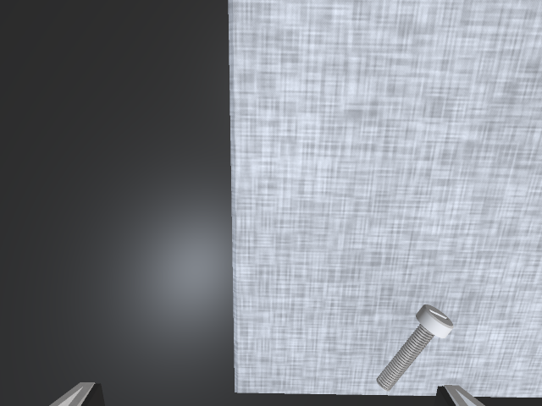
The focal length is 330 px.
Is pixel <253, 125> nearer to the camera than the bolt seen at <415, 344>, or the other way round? pixel <253, 125>
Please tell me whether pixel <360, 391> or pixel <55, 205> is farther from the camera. pixel <55, 205>
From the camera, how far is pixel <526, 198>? 5.7 inches
